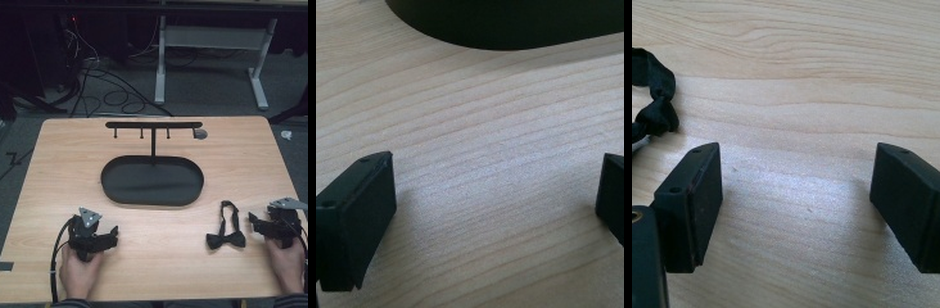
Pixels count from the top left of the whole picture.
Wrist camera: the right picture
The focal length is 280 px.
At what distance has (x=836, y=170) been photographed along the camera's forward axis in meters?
0.12

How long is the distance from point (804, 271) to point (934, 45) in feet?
0.45

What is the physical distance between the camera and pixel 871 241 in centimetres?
10.3

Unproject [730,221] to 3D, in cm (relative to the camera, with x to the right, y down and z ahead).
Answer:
(-2.1, 2.5, 10.4)

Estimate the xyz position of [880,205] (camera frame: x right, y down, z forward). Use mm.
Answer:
(32, 18, 96)

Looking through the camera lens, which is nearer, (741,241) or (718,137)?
(741,241)

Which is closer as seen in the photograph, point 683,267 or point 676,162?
point 683,267

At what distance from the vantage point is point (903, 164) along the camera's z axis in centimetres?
7.9

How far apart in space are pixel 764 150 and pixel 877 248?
5.7cm

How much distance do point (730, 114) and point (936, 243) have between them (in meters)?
0.09

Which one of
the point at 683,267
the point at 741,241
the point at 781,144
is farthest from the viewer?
the point at 781,144

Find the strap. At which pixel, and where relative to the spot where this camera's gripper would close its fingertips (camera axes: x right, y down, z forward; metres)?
[640, 71], offset (-0.071, -0.045, 0.013)

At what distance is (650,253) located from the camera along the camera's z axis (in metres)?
0.05

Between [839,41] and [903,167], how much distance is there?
3.90 inches

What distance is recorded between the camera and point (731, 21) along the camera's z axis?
0.519 ft

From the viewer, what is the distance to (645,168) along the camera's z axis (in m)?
0.11

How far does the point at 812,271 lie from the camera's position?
97mm

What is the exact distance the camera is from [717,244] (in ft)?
0.33
